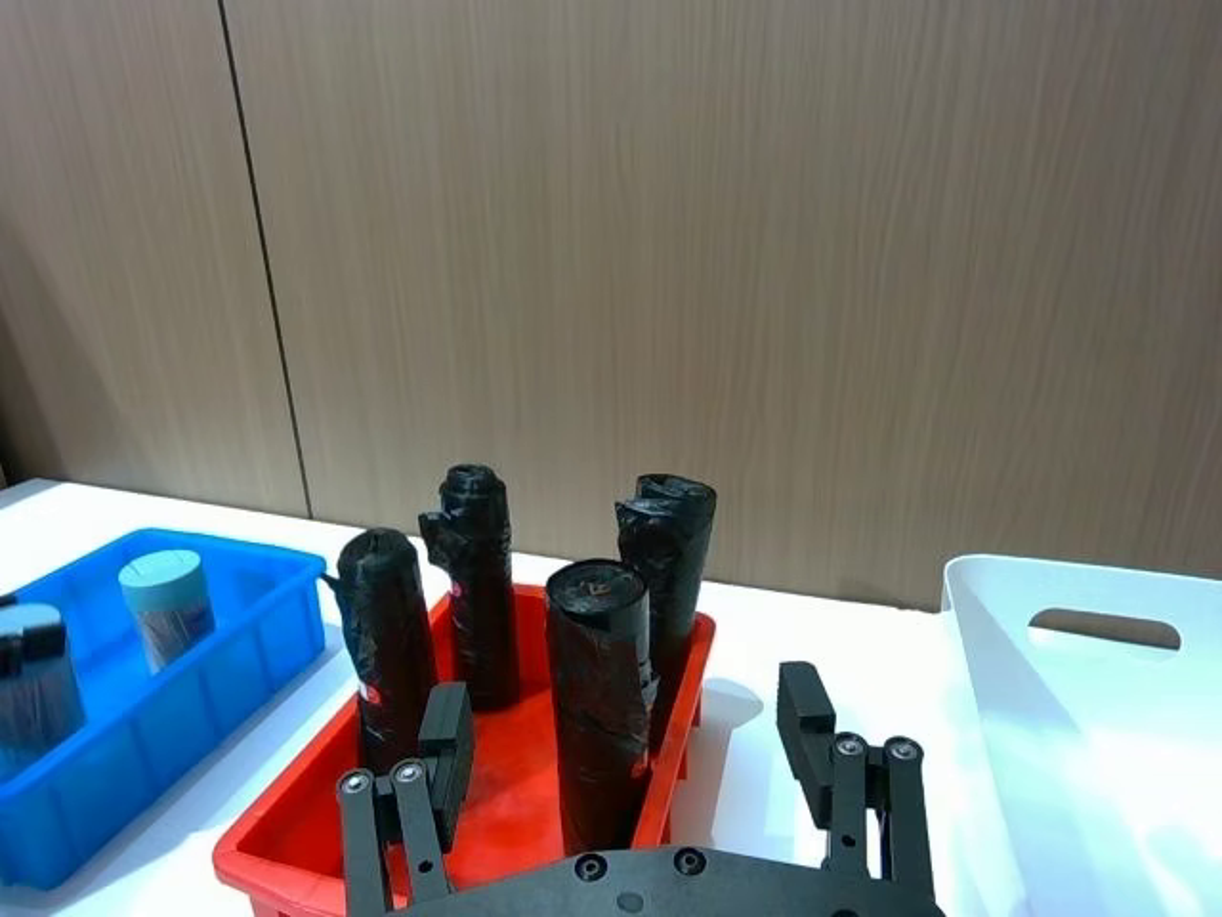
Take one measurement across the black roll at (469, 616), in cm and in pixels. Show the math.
Actual size: about 16.0 cm
Edge pixels: (460, 465), (475, 709)
Size in the image = sqrt((475 - 460)^2 + (709 - 465)^2) = 244 px
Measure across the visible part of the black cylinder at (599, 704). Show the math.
Actual size: about 4.3 cm
Edge pixels: (554, 708), (651, 701)
Size in the image = sqrt((651 - 554)^2 + (708 - 701)^2) = 97 px
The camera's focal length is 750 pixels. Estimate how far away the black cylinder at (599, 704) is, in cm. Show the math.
Depth = focal length * actual size / size in the image = 750 * 4.3 / 97 = 33.2 cm
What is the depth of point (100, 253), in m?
0.721
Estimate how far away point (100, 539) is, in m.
0.730
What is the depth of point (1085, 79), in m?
0.447
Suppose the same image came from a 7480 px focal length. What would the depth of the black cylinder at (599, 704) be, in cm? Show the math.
Depth = focal length * actual size / size in the image = 7480 * 4.3 / 97 = 331.6 cm
